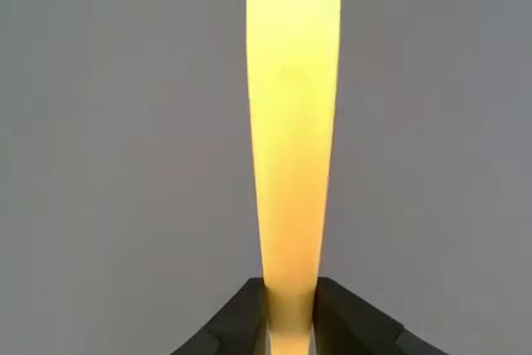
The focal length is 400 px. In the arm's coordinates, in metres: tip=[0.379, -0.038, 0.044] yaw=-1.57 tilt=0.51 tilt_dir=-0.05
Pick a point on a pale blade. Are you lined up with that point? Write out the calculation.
Pale blade: at (291, 300)
Where the gripper would land: (287, 293)
Offset right in the picture: about 0.000 m
Offset up in the picture: about -0.002 m
Picture right, in the arm's axes = (cos(yaw), sin(yaw)) = (cos(-1.57), sin(-1.57)) = (0.001, -1.000)
Picture up, in the arm's axes = (-sin(yaw), cos(yaw)) = (1.000, 0.001)
Move = offset right * picture right + offset up * picture up = 0.000 * (0.001, -1.000) + (-0.002) * (1.000, 0.001) = (-0.002, 0.000) m
New position = tip + move = (0.379, -0.038) + (-0.002, 0.000) = (0.377, -0.038) m
Length of the move = sqrt((-0.002)^2 + 0.000^2) = 0.002 m
Lined up (within 0.02 m)? 0.002 < 0.02, so yes
